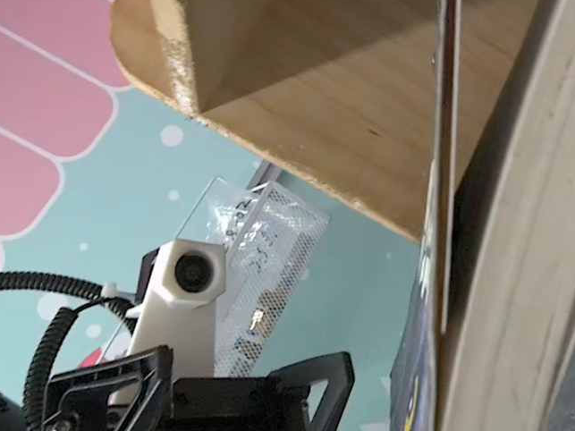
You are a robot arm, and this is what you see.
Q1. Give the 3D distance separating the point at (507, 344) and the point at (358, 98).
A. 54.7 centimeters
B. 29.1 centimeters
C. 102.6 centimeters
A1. B

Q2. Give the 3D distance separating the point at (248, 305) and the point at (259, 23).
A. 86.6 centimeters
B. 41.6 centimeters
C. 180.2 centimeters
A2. B

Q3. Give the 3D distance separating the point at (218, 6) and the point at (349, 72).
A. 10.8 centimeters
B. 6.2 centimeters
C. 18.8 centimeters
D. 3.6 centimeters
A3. A

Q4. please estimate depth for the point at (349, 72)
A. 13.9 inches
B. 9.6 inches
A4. A

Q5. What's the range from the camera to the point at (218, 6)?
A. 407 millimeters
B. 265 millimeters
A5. B

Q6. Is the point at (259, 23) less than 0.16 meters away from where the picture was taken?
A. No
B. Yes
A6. A

